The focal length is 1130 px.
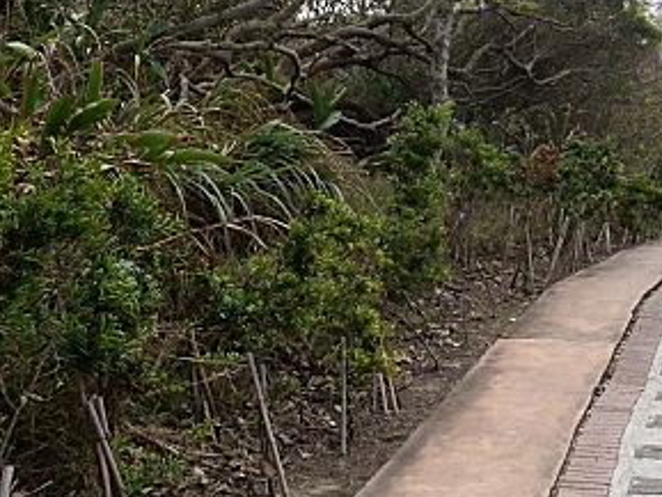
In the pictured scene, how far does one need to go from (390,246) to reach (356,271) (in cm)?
90

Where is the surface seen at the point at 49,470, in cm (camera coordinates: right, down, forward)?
(-98, 79, 416)

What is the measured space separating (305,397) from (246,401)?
47 cm

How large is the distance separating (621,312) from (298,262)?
135 inches

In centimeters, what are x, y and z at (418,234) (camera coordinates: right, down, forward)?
(46, -7, 591)

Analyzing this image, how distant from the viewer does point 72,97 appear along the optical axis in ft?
13.0

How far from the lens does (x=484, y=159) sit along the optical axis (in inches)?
311

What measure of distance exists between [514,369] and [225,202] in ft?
5.96

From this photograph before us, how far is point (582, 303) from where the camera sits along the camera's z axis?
25.2 feet

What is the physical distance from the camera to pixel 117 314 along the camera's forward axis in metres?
3.26

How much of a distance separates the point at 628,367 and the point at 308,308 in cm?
256

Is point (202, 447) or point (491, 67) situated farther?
point (491, 67)

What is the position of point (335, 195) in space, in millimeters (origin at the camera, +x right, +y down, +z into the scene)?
(32, -283, 6142)

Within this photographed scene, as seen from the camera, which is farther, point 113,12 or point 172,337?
point 113,12

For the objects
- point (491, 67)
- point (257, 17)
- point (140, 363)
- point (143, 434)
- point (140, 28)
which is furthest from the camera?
point (491, 67)

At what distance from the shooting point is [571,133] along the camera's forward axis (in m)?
11.6

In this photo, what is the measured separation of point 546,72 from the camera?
511 inches

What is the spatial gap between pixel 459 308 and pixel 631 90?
24.1ft

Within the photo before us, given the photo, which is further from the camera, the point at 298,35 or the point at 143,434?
the point at 298,35

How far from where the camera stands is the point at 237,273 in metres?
4.60

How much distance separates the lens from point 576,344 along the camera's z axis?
6.57 m

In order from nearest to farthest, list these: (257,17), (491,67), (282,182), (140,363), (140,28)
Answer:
(140,363)
(282,182)
(140,28)
(257,17)
(491,67)

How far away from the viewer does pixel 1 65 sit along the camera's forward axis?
498 centimetres
